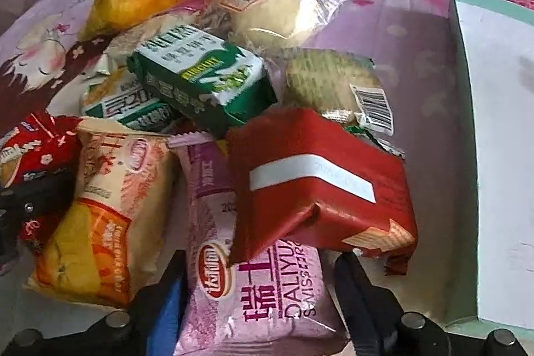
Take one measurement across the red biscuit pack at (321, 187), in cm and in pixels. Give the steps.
True size ≈ 4.3 cm
Edge pixels: (318, 247), (326, 119)
Apparent size = √((326 − 318)² + (247 − 119)²) = 128 px
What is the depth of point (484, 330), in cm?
8.6
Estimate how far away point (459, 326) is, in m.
0.093
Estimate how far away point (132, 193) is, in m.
0.127
